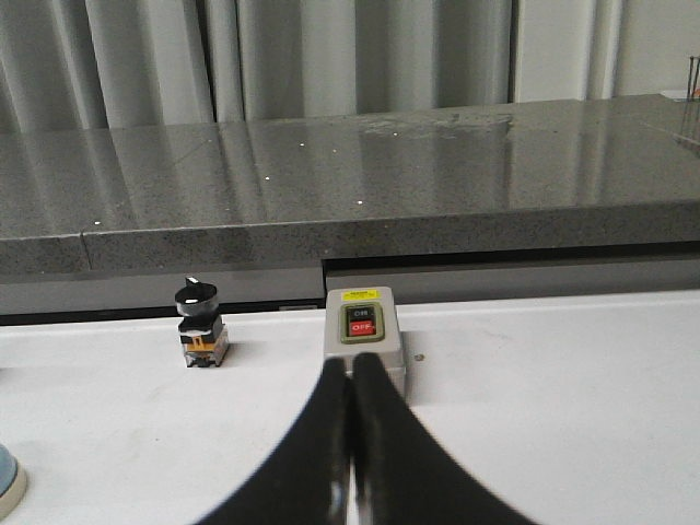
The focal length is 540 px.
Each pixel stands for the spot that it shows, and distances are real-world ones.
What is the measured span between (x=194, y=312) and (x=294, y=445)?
38.2 cm

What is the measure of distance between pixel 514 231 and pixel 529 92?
0.653 m

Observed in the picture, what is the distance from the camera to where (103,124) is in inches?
44.48

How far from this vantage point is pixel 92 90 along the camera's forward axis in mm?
1099

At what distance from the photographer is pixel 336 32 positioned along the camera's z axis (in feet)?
3.477

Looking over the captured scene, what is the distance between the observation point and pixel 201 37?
106.0cm

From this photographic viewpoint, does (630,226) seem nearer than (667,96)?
Yes

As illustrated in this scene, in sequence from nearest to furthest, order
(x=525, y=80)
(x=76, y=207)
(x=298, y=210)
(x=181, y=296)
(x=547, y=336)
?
(x=181, y=296) → (x=547, y=336) → (x=298, y=210) → (x=76, y=207) → (x=525, y=80)

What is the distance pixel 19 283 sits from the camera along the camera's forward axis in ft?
1.804

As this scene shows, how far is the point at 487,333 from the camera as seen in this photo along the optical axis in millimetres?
486

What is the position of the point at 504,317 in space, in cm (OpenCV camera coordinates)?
(14.9, 6.4, 50.7)

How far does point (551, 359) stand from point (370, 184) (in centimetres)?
27.6

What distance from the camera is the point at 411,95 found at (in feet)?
3.687

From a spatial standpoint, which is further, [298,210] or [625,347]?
[298,210]

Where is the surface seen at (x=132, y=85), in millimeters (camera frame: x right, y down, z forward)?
(-432, -332, 1098)

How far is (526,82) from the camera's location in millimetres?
1049

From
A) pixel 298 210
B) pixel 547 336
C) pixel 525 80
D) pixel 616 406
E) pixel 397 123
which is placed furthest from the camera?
pixel 525 80

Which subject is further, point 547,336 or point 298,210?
point 298,210

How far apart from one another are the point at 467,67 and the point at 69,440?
3.154 feet

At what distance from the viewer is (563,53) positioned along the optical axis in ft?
3.348

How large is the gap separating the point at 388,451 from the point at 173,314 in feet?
1.702

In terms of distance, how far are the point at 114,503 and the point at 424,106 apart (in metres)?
0.948

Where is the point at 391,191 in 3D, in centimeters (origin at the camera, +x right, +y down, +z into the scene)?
(4.8, -6.3, 58.2)
